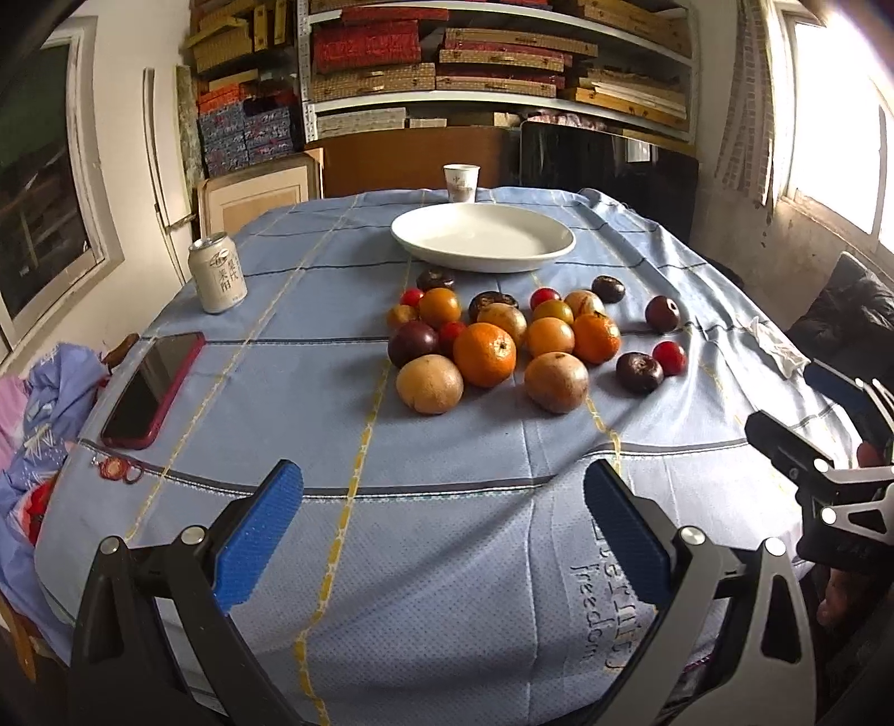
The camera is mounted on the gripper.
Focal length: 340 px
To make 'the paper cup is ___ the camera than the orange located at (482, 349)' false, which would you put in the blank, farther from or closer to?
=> closer to
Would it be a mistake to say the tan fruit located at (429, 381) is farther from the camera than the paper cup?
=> yes
